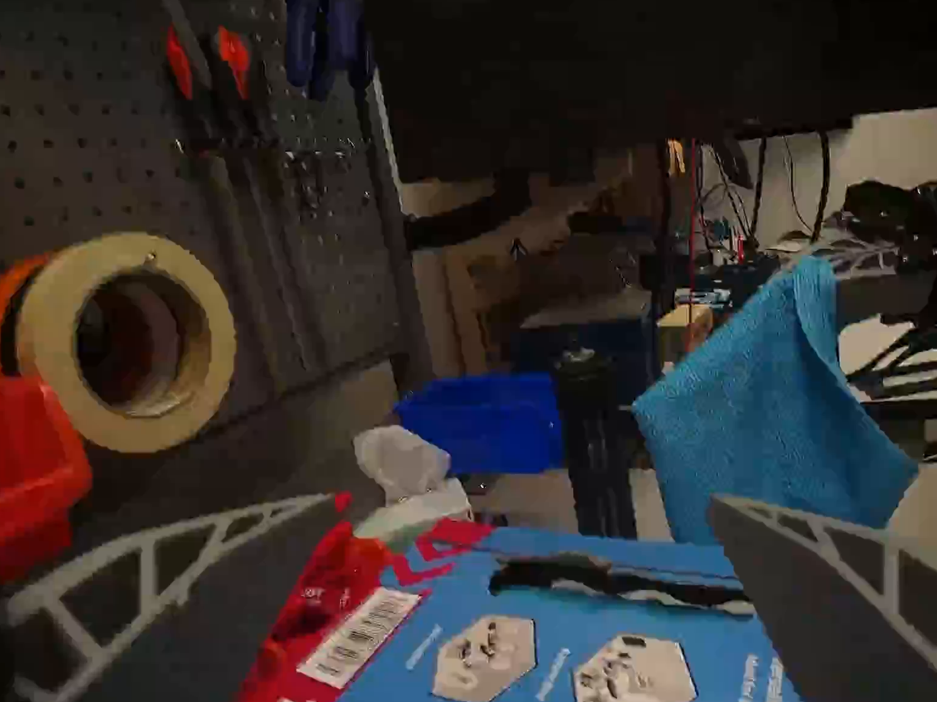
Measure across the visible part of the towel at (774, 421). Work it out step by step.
Physical size ~ 9.9 cm
Edge pixels: (656, 472), (850, 389)
Apparent size = sqrt((850 - 656)**2 + (472 - 389)**2) = 211 px
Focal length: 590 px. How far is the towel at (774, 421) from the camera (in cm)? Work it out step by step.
Depth = focal length * physical size / apparent size = 590 * 9.9 / 211 = 27.7 cm
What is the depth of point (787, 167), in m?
2.01
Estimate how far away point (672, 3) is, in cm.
46.0
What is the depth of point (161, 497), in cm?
41.9
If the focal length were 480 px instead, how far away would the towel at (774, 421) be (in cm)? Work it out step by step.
Depth = focal length * physical size / apparent size = 480 * 9.9 / 211 = 22.5 cm
